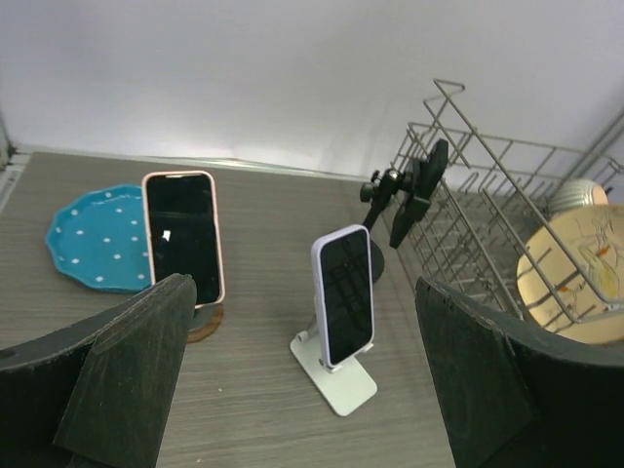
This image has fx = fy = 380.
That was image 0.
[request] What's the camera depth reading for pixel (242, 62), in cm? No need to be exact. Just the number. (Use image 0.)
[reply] 62
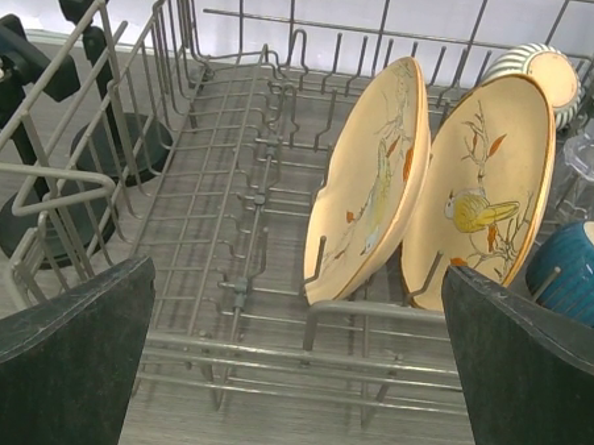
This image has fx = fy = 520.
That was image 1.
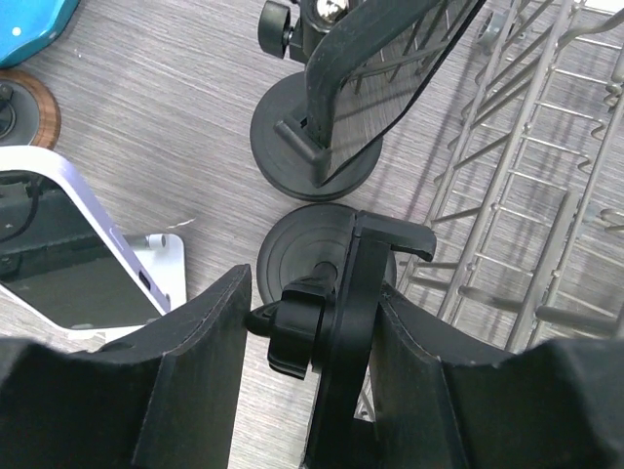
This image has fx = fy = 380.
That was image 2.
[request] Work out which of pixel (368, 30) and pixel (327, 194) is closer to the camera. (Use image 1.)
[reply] pixel (327, 194)
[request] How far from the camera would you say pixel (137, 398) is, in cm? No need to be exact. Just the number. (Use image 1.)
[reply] 41
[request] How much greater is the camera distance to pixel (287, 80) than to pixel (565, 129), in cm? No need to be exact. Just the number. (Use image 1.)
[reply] 13
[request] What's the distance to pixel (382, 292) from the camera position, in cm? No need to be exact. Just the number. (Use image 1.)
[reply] 48
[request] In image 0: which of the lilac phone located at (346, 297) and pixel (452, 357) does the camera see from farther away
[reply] lilac phone located at (346, 297)
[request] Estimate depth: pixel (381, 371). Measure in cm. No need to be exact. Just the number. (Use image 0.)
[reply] 50
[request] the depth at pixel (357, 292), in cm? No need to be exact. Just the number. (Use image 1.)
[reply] 48
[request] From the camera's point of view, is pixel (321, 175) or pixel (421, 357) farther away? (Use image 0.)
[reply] pixel (321, 175)
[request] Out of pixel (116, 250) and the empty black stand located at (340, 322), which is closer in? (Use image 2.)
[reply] empty black stand located at (340, 322)
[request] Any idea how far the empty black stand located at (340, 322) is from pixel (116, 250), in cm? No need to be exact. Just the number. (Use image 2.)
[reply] 13
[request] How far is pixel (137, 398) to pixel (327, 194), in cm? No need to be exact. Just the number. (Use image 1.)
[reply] 24
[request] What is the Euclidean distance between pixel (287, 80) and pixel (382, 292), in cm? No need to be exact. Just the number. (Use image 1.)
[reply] 34
